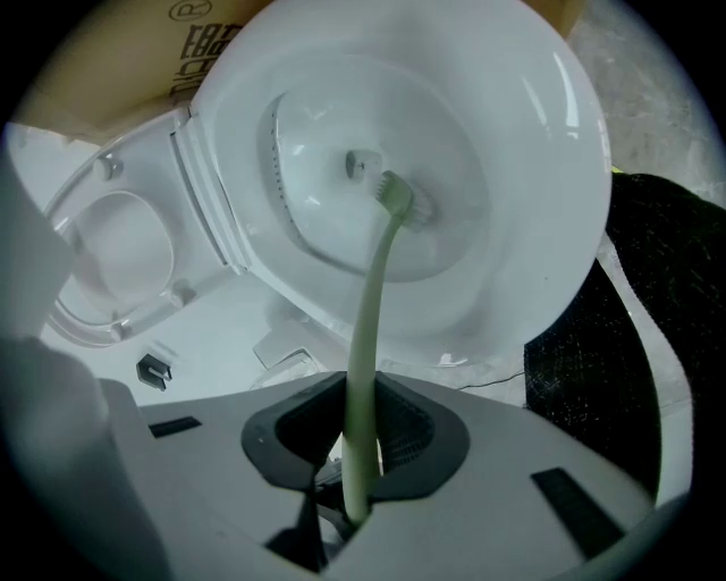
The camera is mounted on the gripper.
Depth of the point at x=246, y=195 from the viewer?
Options: 15 cm | 27 cm
-> 27 cm
The point at x=248, y=235 nearer to the lens than the point at x=360, y=396?
Options: Yes | No
-> No
Quick one: the point at x=370, y=421 or the point at x=269, y=187, which is farther out from the camera?
Options: the point at x=370, y=421 | the point at x=269, y=187
-> the point at x=269, y=187
From where this photo was taken, how far away is the point at x=334, y=326?
Options: 24 cm | 14 cm
-> 24 cm
